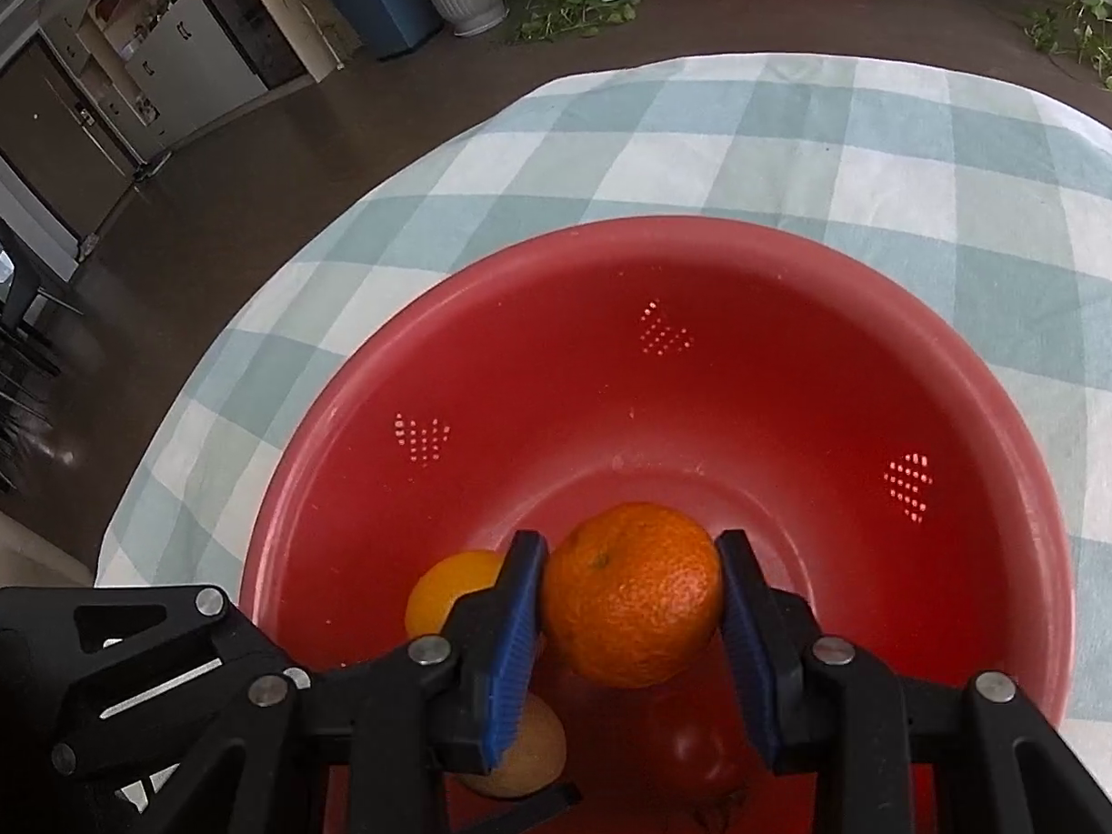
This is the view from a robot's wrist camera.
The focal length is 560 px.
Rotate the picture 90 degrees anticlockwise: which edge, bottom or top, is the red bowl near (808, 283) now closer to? top
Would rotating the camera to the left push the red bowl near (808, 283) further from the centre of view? yes
